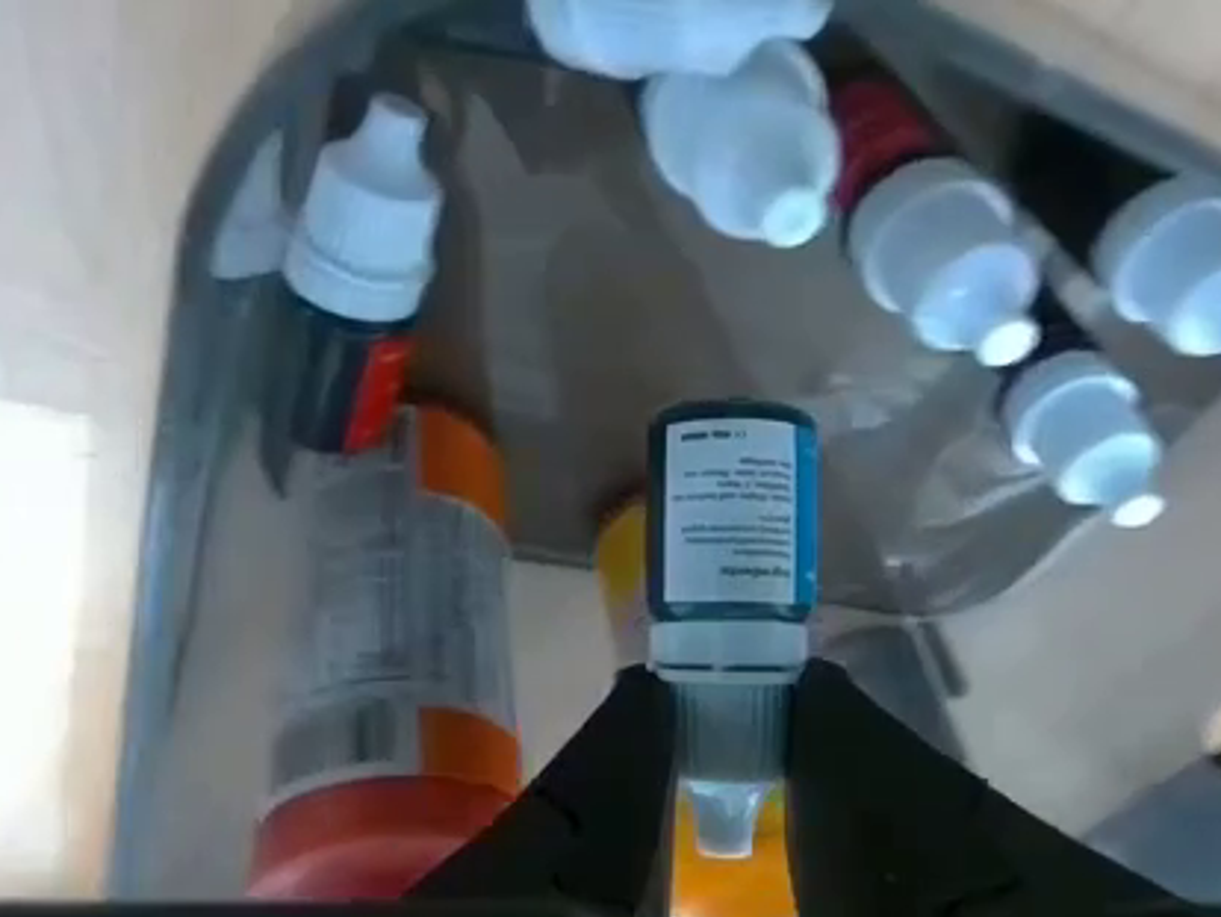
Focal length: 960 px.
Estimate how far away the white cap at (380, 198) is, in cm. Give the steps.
True size ≈ 2.6 cm
Endpoints: (342, 313), (412, 103)
Size in pixels = √((412 − 342)² + (313 − 103)²) = 221 px
Depth = focal length × true size ÷ size in pixels = 960 × 2.6 ÷ 221 = 11.3 cm
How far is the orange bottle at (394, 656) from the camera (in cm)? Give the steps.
True size ≈ 2.8 cm
Endpoints: (301, 647), (509, 668)
Size in pixels = √((509 − 301)² + (668 − 647)²) = 209 px
Depth = focal length × true size ÷ size in pixels = 960 × 2.8 ÷ 209 = 12.9 cm
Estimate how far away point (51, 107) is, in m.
0.118
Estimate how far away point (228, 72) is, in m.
0.119
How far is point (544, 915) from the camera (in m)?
0.035
